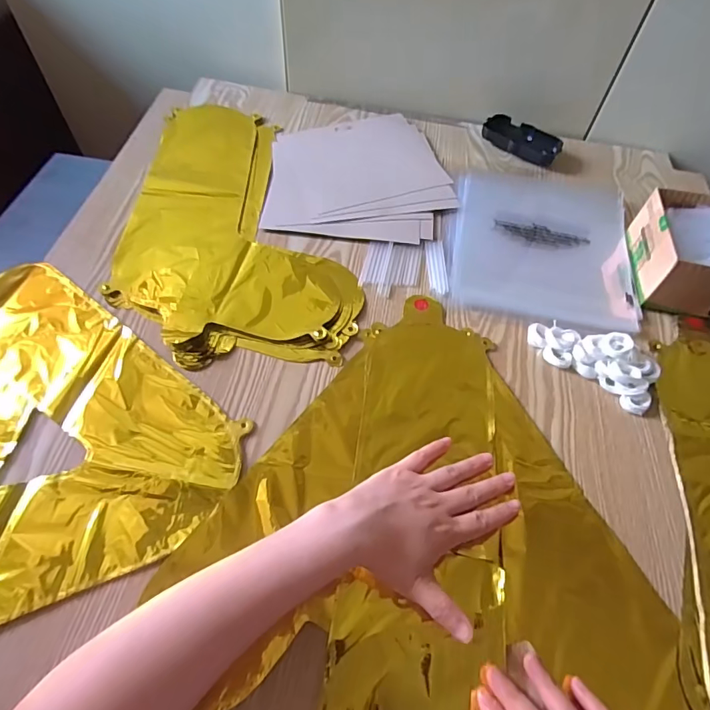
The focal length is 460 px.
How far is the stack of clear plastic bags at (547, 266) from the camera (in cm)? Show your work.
Edges: (450, 272), (632, 273)
Physical size ≈ 21.9 cm
Size in pixels = √((632 − 450)² + (273 − 272)²) = 182 px
Distance = focal length × physical size / size in pixels = 460 × 21.9 / 182 = 55.4 cm
